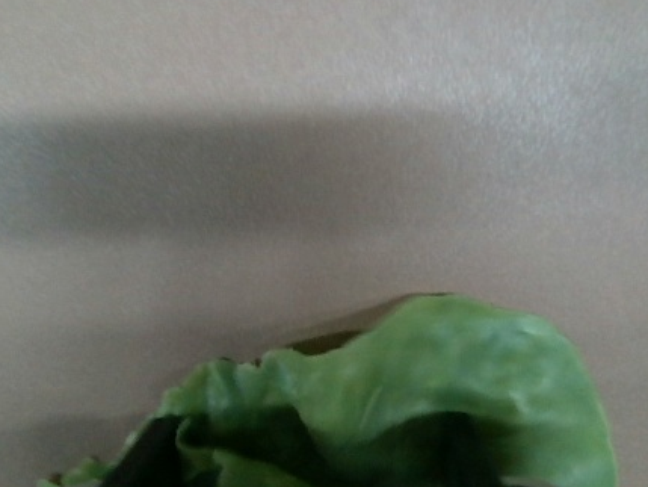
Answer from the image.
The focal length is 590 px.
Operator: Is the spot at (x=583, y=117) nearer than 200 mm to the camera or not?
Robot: yes
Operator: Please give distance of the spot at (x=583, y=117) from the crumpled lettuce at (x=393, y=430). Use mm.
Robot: 84
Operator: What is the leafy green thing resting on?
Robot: It is resting on a plain, brownish-beige surface.
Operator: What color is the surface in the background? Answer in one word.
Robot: Beige
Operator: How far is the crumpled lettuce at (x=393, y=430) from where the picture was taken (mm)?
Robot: 127
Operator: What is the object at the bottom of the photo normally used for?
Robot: It is normally eaten, often in salads or sandwiches.
